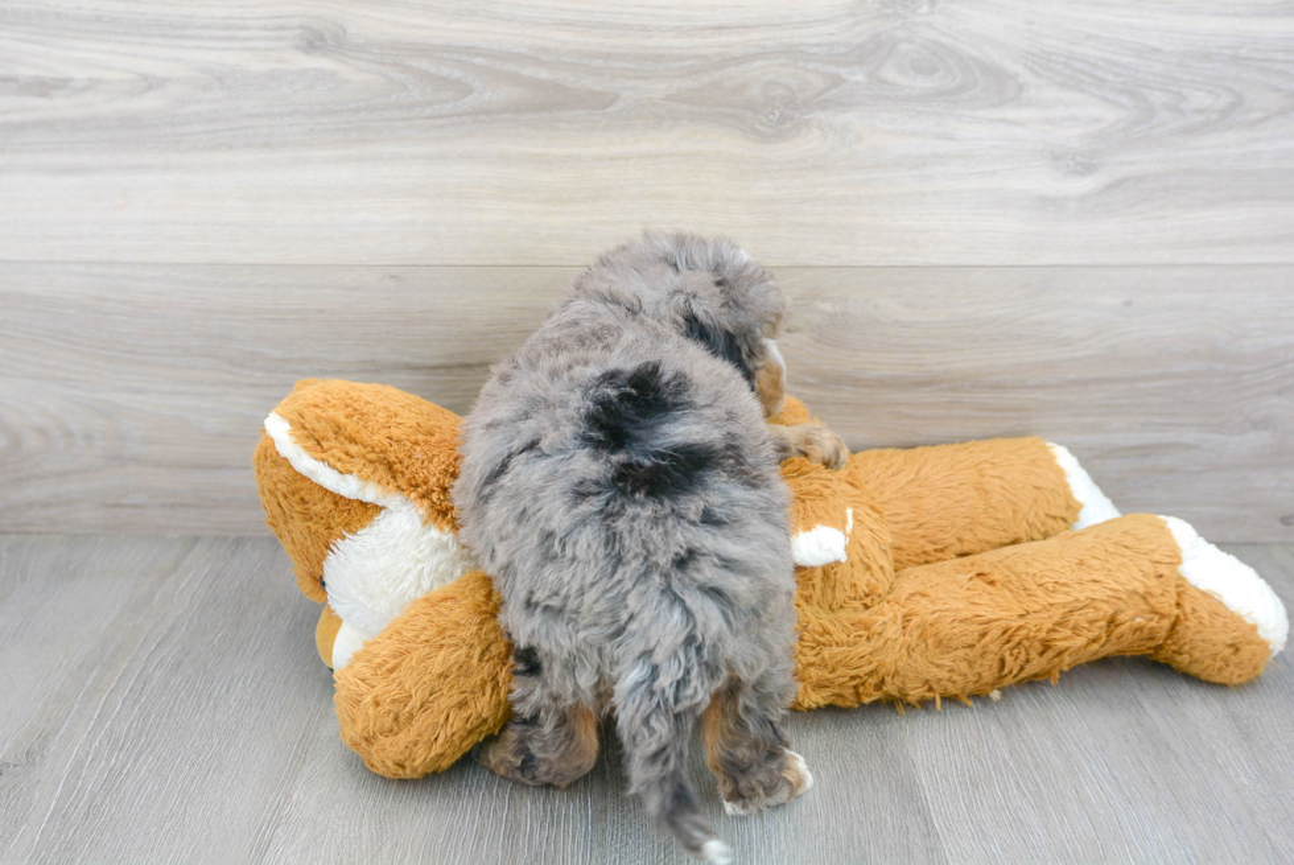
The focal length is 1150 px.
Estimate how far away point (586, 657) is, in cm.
68.4
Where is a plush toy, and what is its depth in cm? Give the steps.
Position in the image: (857, 555)
Opposite edges: (295, 563), (1277, 602)
Size in the image = √((1277 − 295)² + (602 − 563)²) = 983 px
Actual size ≈ 71.0 cm
Distance = focal length × actual size ÷ size in the image = 1150 × 71.0 ÷ 983 = 83.1 cm
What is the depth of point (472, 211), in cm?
95.8
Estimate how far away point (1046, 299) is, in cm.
98.6
